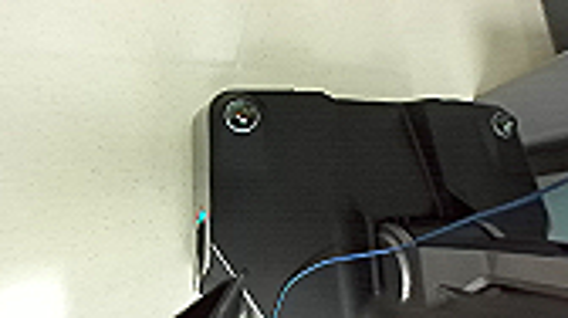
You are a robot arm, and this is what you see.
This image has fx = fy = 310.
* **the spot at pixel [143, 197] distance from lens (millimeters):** 687
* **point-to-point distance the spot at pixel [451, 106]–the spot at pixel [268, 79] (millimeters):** 446
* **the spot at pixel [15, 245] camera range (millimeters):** 616
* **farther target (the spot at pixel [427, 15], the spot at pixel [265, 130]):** spot at pixel [427, 15]
